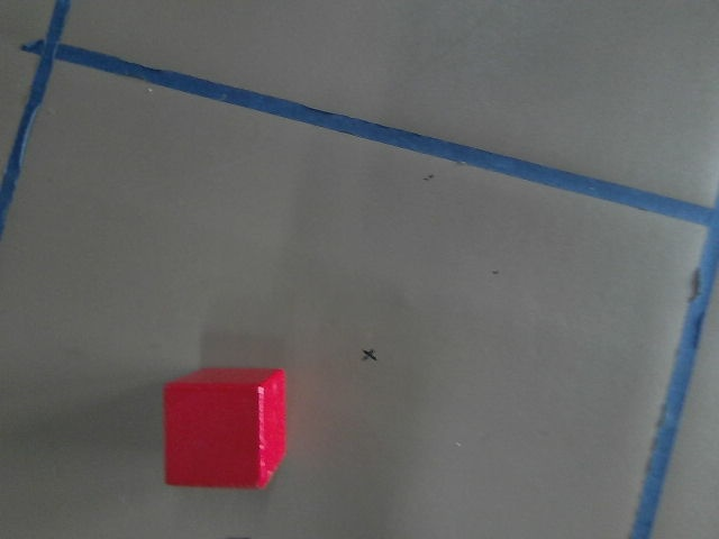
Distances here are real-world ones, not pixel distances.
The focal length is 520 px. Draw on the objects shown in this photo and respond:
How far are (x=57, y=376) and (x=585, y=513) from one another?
1.024 feet

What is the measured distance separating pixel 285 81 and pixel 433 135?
92 millimetres

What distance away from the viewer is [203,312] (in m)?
0.303

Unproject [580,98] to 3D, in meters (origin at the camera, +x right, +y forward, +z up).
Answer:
(0.124, 0.294, 0.096)

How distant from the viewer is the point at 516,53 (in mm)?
297

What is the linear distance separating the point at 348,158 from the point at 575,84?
13.5cm

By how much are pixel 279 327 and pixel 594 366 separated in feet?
0.587

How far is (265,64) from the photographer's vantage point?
1.002 ft

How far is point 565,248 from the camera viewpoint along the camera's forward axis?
0.957ft

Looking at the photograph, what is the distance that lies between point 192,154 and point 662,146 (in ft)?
0.881

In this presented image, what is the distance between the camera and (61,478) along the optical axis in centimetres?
30.4

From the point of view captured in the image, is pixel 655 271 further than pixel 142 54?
No

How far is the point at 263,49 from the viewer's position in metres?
0.306

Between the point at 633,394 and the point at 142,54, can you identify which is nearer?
the point at 633,394

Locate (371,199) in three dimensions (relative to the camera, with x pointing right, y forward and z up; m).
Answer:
(0.006, 0.299, 0.040)

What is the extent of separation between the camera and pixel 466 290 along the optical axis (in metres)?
0.294

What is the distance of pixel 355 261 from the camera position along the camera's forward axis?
299 millimetres

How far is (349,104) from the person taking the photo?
0.302m

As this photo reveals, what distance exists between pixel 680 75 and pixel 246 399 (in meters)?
0.293

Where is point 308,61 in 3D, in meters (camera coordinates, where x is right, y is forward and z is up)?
(-0.031, 0.304, 0.121)
